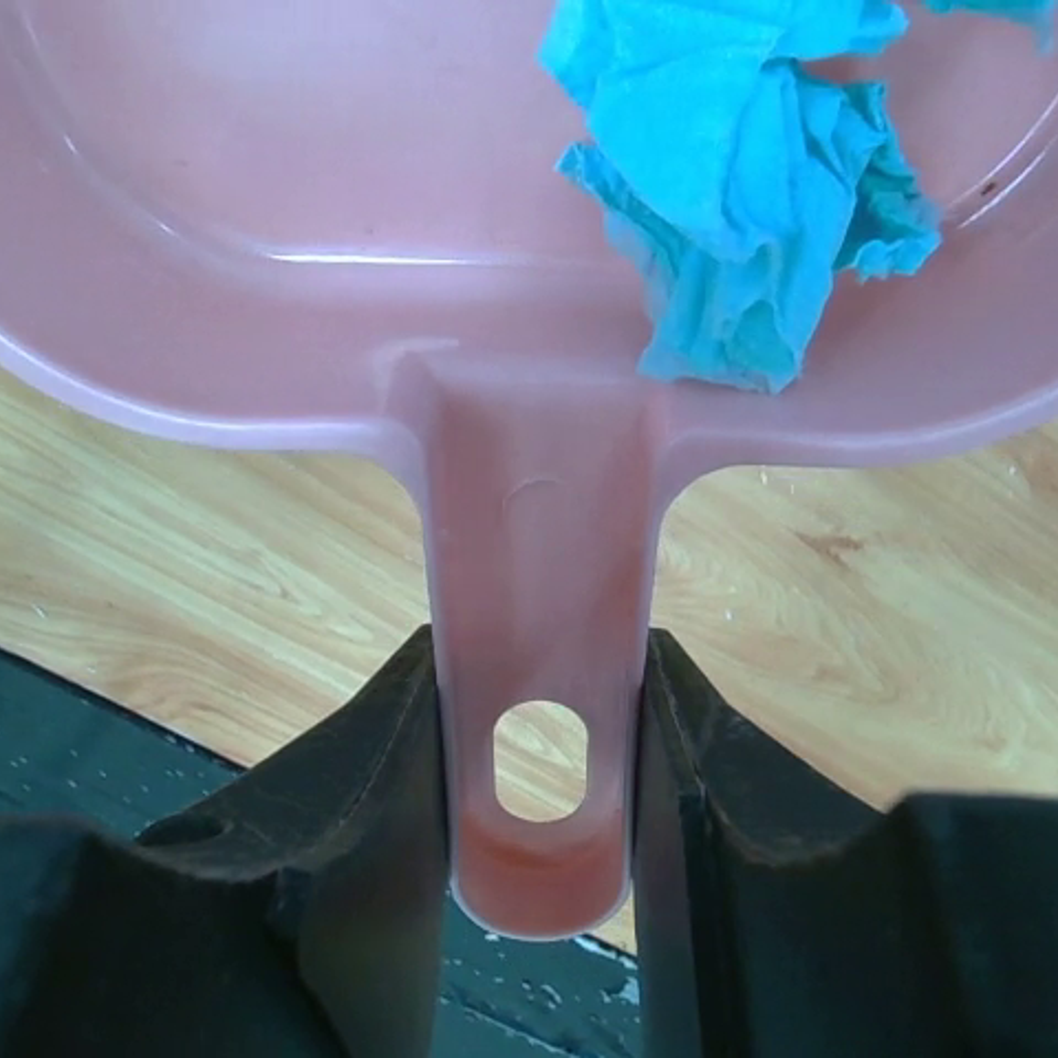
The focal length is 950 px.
Which direction, right or left, gets the dustpan handle over to the pink dustpan?
Answer: left
Vertical direction only, in the image: which way is the dustpan handle from the pink dustpan, up or down?
Answer: down
Would the gripper, opening to 1 cm, be wide enough for the dustpan handle? Reply YES or NO.
Answer: NO
